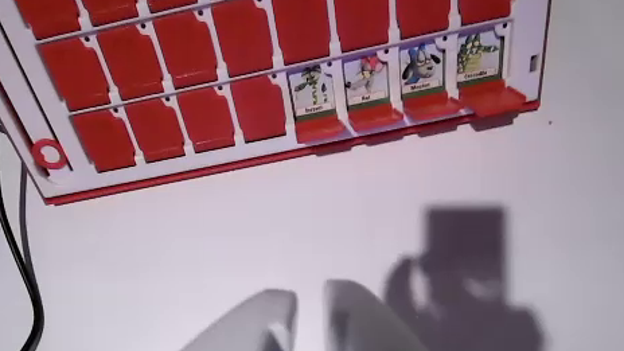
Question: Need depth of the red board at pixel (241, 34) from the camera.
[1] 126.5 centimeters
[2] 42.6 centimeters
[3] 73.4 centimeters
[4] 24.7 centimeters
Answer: [4] 24.7 centimeters

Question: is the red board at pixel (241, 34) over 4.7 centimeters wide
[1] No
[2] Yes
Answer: [1] No

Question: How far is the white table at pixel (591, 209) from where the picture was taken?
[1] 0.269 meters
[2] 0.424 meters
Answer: [1] 0.269 meters

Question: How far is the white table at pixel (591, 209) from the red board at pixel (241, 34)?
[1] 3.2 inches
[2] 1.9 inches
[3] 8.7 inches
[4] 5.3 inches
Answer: [3] 8.7 inches

